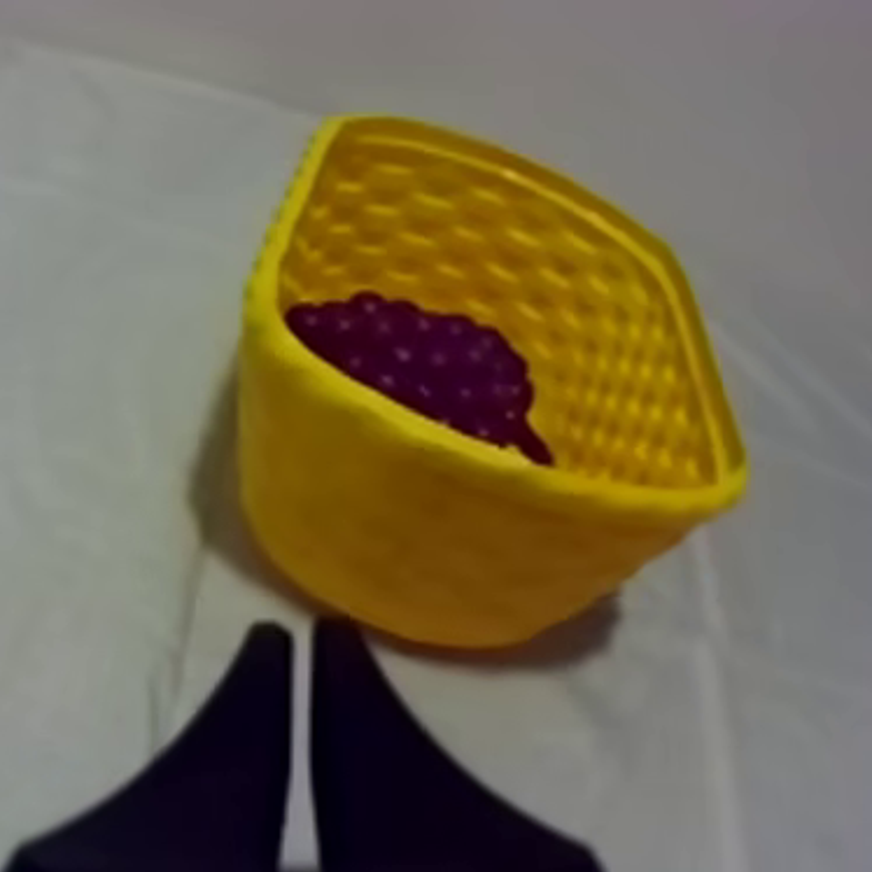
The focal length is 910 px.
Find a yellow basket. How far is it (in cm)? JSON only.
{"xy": [451, 539], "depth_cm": 27.0}
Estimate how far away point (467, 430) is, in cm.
36.6
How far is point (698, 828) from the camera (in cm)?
29.9
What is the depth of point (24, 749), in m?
0.255
